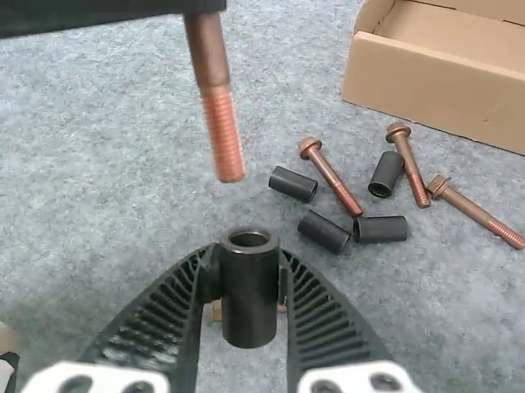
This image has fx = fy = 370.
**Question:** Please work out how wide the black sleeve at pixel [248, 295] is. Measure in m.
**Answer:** 0.020 m

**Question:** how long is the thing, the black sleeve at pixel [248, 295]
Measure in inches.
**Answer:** 1.7 in

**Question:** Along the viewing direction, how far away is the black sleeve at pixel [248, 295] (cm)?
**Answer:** 12.3 cm

